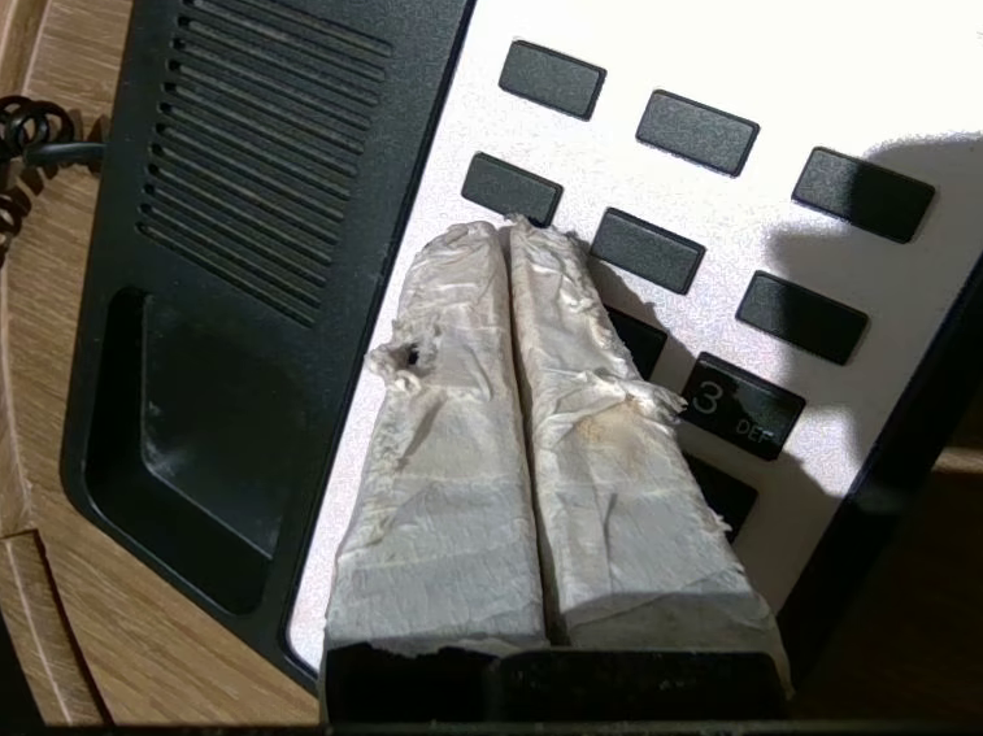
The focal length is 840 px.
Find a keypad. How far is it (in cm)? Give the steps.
Pixel: (699, 135)
Edge pixels: (644, 114), (750, 152)
Apparent size = sqrt((750 - 644)^2 + (152 - 114)^2) = 113 px
Actual size ≈ 1.5 cm
Depth = focal length * actual size / apparent size = 840 * 1.5 / 113 = 11.2 cm
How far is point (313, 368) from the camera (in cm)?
14.5
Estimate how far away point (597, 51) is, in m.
0.115
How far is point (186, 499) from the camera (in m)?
0.183
